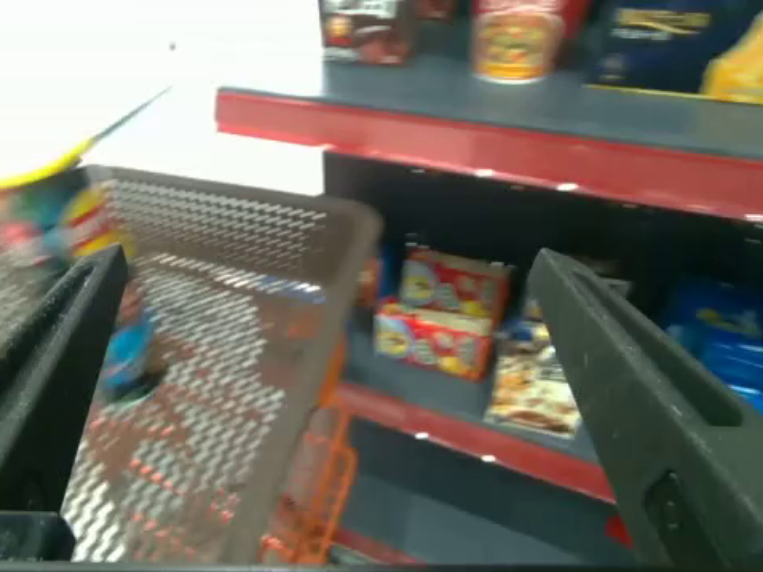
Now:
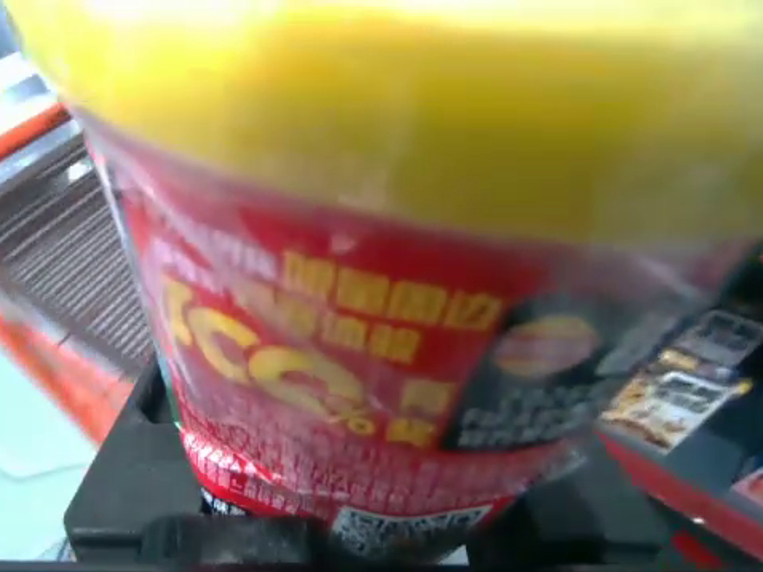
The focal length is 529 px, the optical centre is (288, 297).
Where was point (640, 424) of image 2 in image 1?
[536, 412]
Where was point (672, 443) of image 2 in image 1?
[572, 426]
